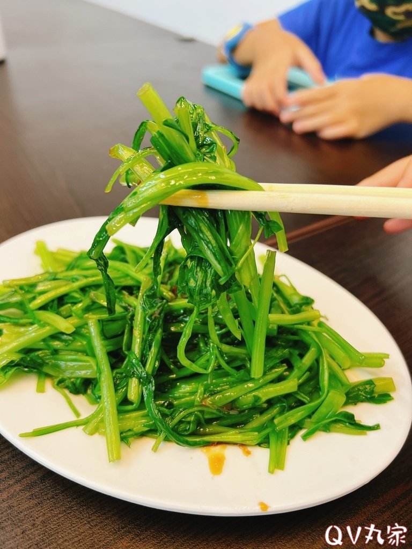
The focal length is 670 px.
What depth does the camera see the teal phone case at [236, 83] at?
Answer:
0.834 meters
